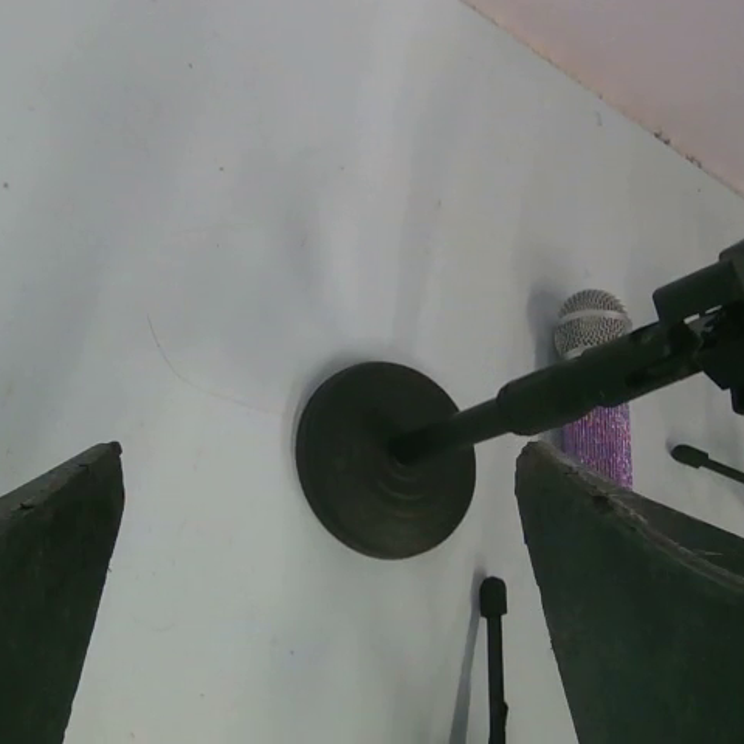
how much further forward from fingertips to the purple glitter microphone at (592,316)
227 millimeters.
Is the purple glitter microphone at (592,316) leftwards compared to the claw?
No.
